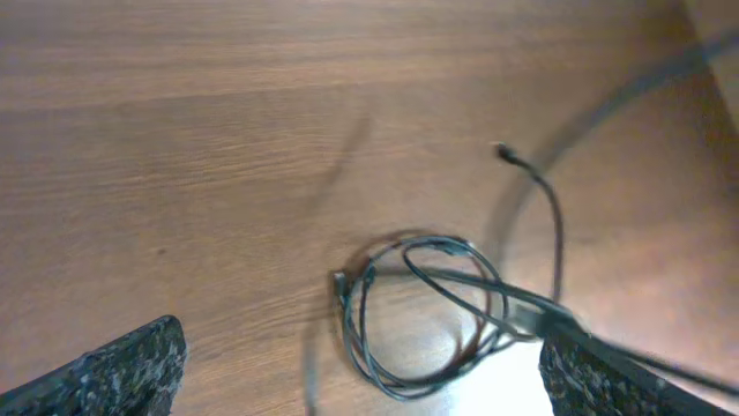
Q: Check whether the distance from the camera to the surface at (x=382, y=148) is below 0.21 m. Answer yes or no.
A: No.
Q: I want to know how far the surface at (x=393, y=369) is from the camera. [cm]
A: 41.3 cm.
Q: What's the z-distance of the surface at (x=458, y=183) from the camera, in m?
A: 0.490 m.
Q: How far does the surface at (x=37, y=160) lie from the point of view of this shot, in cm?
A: 35.5 cm.
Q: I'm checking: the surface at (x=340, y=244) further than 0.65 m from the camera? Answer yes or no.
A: No.
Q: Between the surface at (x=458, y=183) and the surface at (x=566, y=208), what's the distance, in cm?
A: 17.4 cm.
